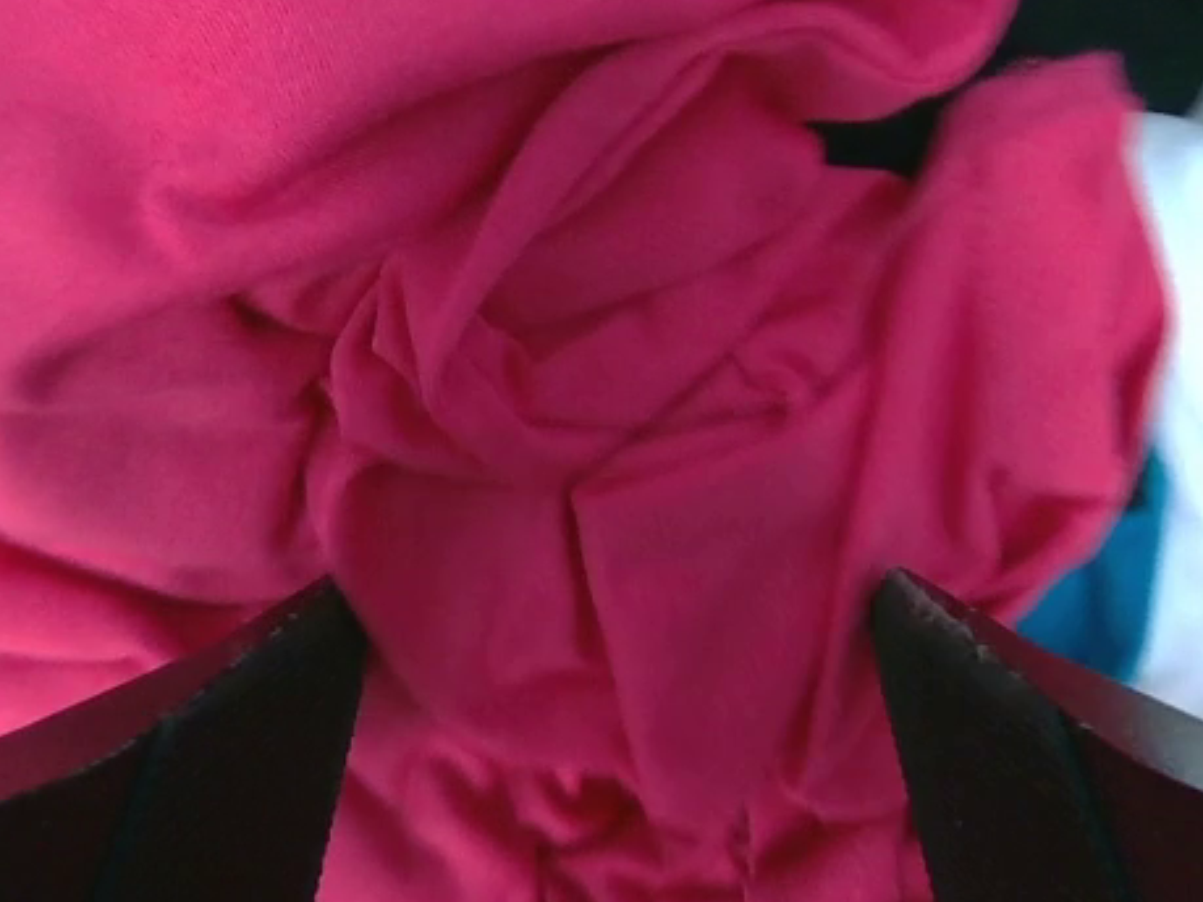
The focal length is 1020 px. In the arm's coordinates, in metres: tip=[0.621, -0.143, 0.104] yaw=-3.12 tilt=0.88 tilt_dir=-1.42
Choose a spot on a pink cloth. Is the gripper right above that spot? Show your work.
Pink cloth: pixel (357, 208)
Spot straight below the gripper: (620, 598)
Error right in the picture ≈ -0.018 m
Error up in the picture ≈ 0.045 m
Picture right, in the arm's axes = (cos(yaw), sin(yaw)) = (cos(-3.12), sin(-3.12)) = (-1.000, -0.022)
Picture up, in the arm's axes = (-sin(yaw), cos(yaw)) = (0.022, -1.000)
Move = error right × picture right + error up × picture up = -0.018 × (-1.000, -0.022) + 0.045 × (0.022, -1.000) = (0.019, -0.045) m
New position = tip + move = (0.621, -0.143) + (0.019, -0.045) = (0.640, -0.188) m
Length of the move = √(0.019² + (-0.045)²) = 0.049 m
Lined up (within 0.02 m)? 0.049 ≥ 0.02, so no
